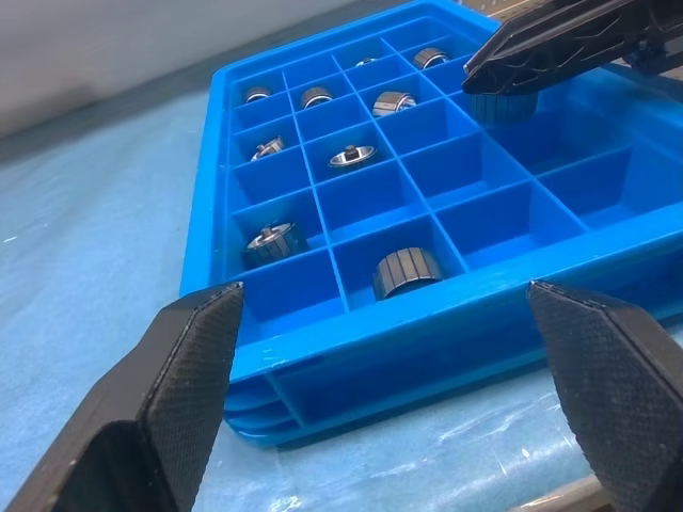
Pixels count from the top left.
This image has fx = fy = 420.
Answer this for the image: the surface at (308, 475) closer to the camera than the surface at (245, 86)? Answer in JSON.
Answer: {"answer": true}
Is the surface at (360, 68) more remote from the camera than the surface at (194, 304)? Answer in JSON.
Answer: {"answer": true}
Quick sanity check: the surface at (163, 475) more than 1 inch out from the camera? Answer in JSON.
Answer: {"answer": true}
How far does the camera sit from the surface at (30, 360) in inches? Answer in JSON.
Answer: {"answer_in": 10.5}
Q: distance between the surface at (360, 68) and the surface at (29, 296) in inches? Answer in JSON.
Answer: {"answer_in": 13.0}
Guess how far the surface at (29, 296) is from the lens. (Unit: inches) Answer in JSON.
Answer: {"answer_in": 12.8}
Compute the norm of the vector from the surface at (245, 86) to the surface at (30, 360). (Unit: inches) Answer in JSON.
Answer: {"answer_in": 11.8}
